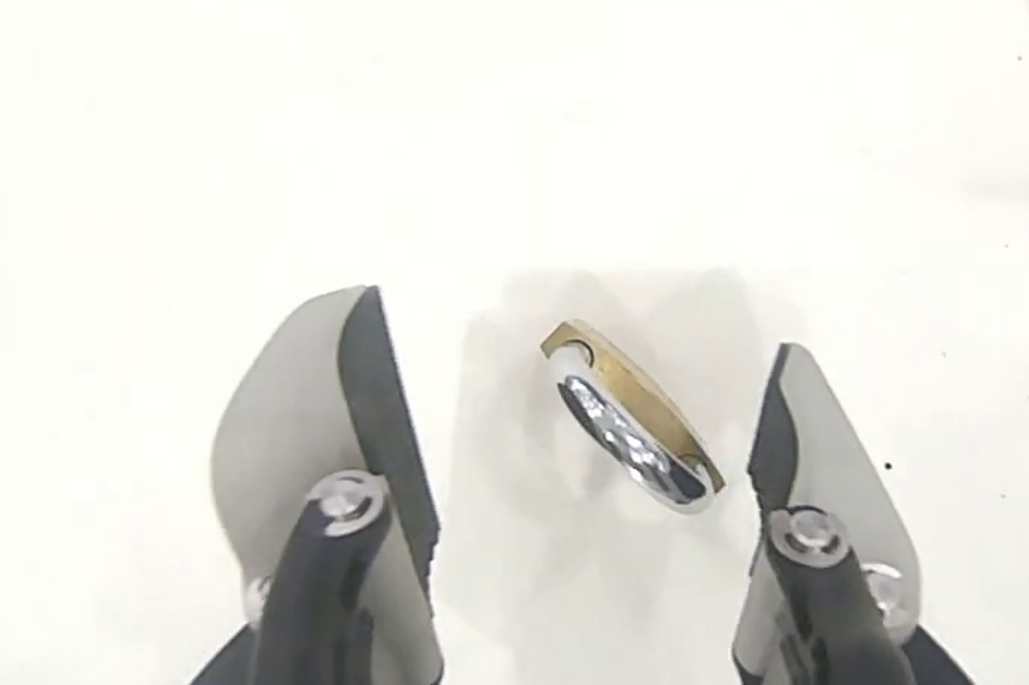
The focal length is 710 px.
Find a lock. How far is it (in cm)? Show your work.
Position in the image: (633, 438)
Endpoints: (549, 335), (710, 496)
Size in pixels = √((710 - 549)² + (496 - 335)²) = 228 px
True size ≈ 4.7 cm
Depth = focal length × true size / size in pixels = 710 × 4.7 / 228 = 14.6 cm
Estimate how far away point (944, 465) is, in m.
0.168
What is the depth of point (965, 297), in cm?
16.4
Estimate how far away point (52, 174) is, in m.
0.176
